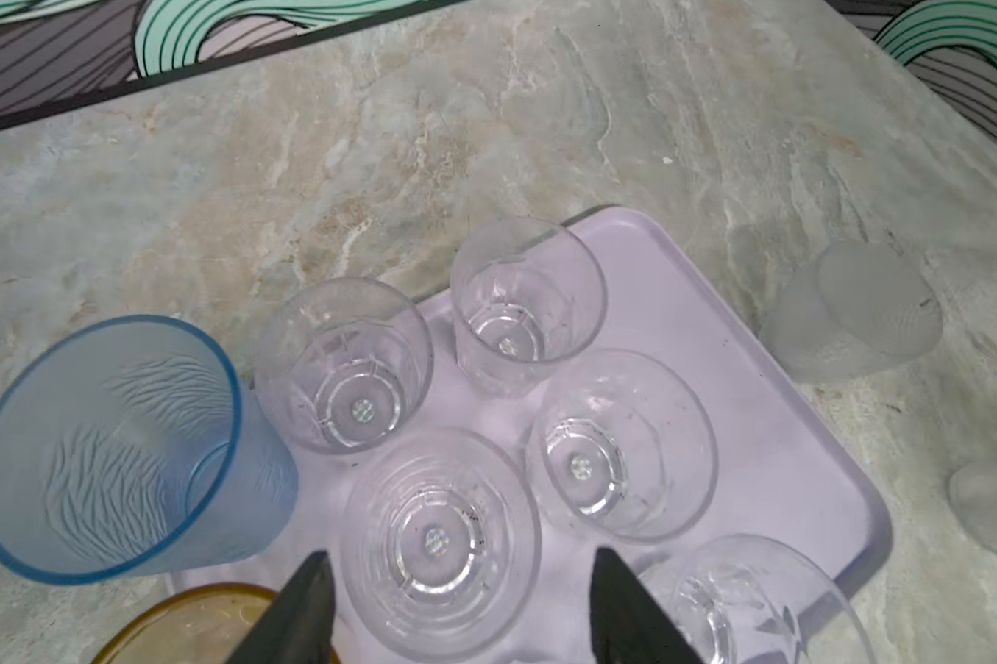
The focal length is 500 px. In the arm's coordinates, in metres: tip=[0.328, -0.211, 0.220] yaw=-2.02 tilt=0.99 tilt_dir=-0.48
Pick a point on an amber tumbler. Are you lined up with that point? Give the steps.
Amber tumbler: pixel (149, 659)
Going straight down, the gripper lands at: (436, 587)
Gap right in the picture ≈ -0.086 m
Gap up in the picture ≈ -0.018 m
Picture right, in the arm's axes = (cos(yaw), sin(yaw)) = (cos(-2.02), sin(-2.02)) = (-0.434, -0.901)
Picture up, in the arm's axes = (-sin(yaw), cos(yaw)) = (0.901, -0.434)
Move = gap right × picture right + gap up × picture up = -0.086 × (-0.434, -0.901) + (-0.018) × (0.901, -0.434) = (0.021, 0.085) m
New position = tip + move = (0.328, -0.211) + (0.021, 0.085) = (0.349, -0.126) m
Length of the move = √(0.021² + 0.085²) = 0.088 m
Lined up (within 0.02 m)? 0.088 ≥ 0.02, so no
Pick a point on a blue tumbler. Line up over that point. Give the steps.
Blue tumbler: pixel (110, 451)
Going straight down, the gripper lands at: (436, 587)
Gap right in the picture ≈ -0.146 m
Gap up in the picture ≈ 0.049 m
Picture right, in the arm's axes = (cos(yaw), sin(yaw)) = (cos(-2.02), sin(-2.02)) = (-0.434, -0.901)
Picture up, in the arm's axes = (-sin(yaw), cos(yaw)) = (0.901, -0.434)
Move = gap right × picture right + gap up × picture up = -0.146 × (-0.434, -0.901) + 0.049 × (0.901, -0.434) = (0.108, 0.110) m
New position = tip + move = (0.328, -0.211) + (0.108, 0.110) = (0.436, -0.101) m
Length of the move = √(0.108² + 0.110²) = 0.154 m
Lined up before moving (within 0.02 m)? 0.154 ≥ 0.02, so no
